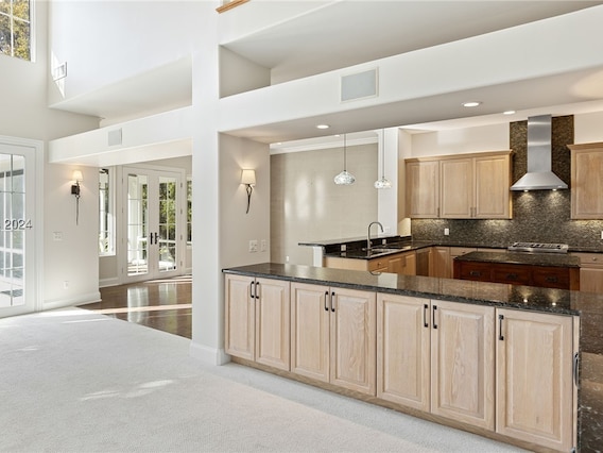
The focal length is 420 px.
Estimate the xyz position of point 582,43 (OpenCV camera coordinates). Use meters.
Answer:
(1.51, -0.98, 2.31)

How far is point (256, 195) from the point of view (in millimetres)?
4374

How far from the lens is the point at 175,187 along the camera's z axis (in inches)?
373

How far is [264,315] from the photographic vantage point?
3.68m

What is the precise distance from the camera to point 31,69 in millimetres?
5996

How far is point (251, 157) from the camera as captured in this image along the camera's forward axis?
433cm

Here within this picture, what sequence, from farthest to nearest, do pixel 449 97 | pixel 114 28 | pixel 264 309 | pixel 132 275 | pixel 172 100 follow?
pixel 132 275 → pixel 172 100 → pixel 114 28 → pixel 264 309 → pixel 449 97

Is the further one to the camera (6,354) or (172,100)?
(172,100)

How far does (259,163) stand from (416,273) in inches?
138

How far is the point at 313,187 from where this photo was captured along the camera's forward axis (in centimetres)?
889

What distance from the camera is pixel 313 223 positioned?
8903 millimetres

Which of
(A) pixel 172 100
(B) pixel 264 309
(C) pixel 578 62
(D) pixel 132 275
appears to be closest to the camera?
(C) pixel 578 62

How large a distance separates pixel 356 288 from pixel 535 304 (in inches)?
45.6

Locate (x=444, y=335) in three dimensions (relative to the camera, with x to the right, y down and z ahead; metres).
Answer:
(0.93, 0.71, 2.76)

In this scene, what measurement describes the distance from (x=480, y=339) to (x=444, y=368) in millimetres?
310

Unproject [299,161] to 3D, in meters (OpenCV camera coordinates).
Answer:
(-0.04, -1.41, 9.12)

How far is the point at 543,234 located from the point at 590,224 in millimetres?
635

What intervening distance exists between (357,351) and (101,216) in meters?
6.88

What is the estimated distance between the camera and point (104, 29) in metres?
5.16

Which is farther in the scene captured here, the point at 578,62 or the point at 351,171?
the point at 351,171

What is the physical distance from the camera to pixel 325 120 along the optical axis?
11.4 ft

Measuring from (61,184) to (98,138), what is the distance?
1.51m

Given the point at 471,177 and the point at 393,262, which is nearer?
the point at 393,262
